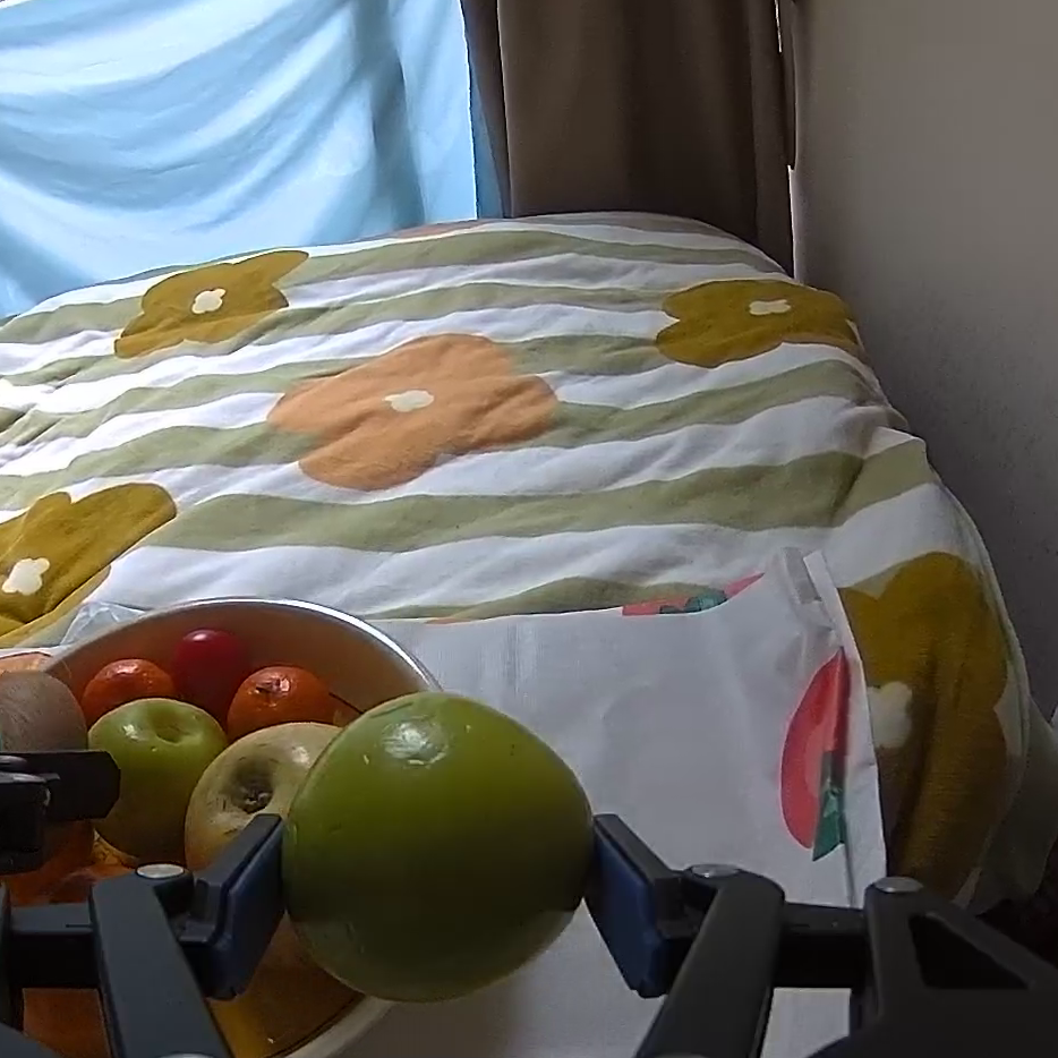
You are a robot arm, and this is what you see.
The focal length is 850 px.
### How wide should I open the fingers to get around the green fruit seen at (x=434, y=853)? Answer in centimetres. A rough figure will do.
Looks like 4 centimetres.

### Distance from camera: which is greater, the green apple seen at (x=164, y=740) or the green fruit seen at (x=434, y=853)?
The green apple is the farther one.

